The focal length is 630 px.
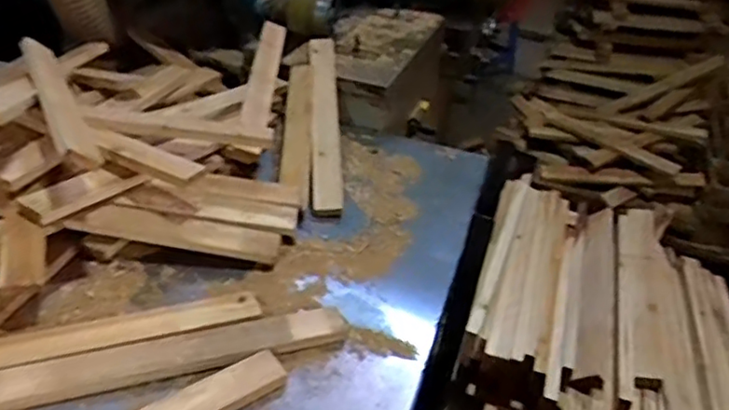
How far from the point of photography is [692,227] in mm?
2292

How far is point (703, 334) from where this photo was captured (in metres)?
1.171

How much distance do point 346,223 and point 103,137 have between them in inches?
16.90

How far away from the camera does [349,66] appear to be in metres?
1.584

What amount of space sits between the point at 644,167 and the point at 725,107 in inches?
13.89

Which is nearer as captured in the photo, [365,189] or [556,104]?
[365,189]

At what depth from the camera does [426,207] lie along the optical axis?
1234 mm

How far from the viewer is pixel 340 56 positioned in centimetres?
162.3

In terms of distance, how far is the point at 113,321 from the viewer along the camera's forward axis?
83.9 centimetres

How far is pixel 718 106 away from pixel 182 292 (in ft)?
7.110

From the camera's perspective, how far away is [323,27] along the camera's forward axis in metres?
1.603

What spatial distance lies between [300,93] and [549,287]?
66.4 centimetres

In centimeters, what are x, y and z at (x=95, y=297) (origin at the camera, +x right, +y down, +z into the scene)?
(-38.6, 13.3, 91.0)

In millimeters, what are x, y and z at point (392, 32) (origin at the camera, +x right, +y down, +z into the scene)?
(77, -483, 1769)

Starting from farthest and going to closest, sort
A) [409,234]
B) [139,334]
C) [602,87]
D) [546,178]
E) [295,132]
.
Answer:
[602,87]
[546,178]
[295,132]
[409,234]
[139,334]

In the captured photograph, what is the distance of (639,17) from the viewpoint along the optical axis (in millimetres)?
2619

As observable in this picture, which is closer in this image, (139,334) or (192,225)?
(139,334)

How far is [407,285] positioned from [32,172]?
1.957 feet

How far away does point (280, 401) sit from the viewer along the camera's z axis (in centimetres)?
79.2

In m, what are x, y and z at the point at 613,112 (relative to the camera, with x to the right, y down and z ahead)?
(1.004, -0.373, 2.553)

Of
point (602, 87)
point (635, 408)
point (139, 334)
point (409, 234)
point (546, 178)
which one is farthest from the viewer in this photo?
point (602, 87)

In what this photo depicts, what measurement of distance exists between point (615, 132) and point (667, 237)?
44.0 centimetres
